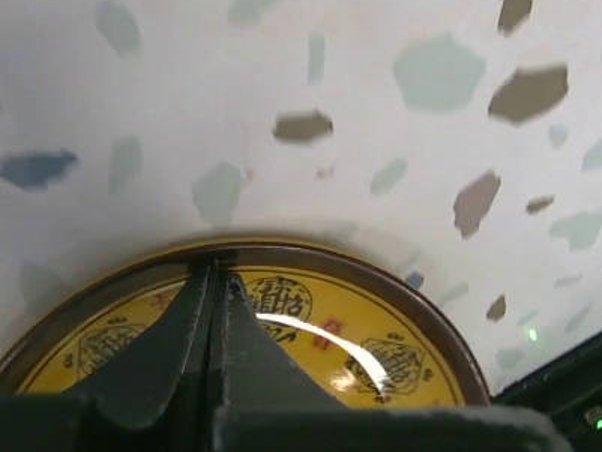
### Tell which is farther away: pixel x=297, y=210 or pixel x=227, y=12.
pixel x=297, y=210

### Pixel x=252, y=355 is how far from the camera in cm? Number only.
9.2

### What's the z-distance of pixel x=538, y=358 from the camera in cm? Number only.
23.7

### Let me know the depth of pixel x=584, y=415. Give it in cm. Number only.
24.1

### What depth does the camera see pixel x=38, y=140 at in cm? Number only.
11.3

### How far off is pixel x=2, y=292 from whoever took this picture in cm? Number only.
13.6

